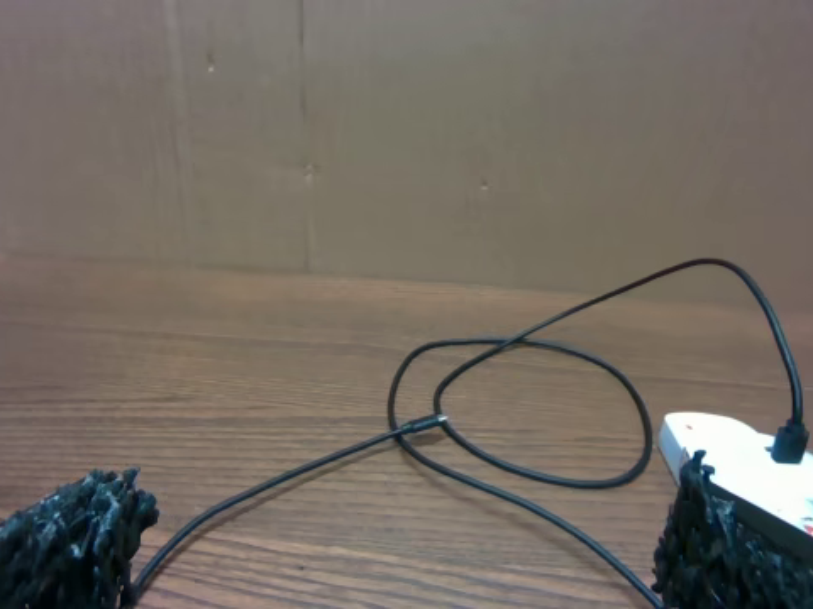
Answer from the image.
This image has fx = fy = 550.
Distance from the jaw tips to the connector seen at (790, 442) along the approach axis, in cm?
16 centimeters in the pointing direction.
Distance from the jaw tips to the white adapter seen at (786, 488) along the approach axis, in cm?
14 centimeters in the pointing direction.
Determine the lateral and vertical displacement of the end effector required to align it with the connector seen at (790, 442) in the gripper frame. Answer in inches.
Move the gripper 8 inches right and 4 inches down.
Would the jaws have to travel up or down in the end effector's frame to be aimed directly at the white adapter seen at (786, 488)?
Go down.
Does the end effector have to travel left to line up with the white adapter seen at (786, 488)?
no
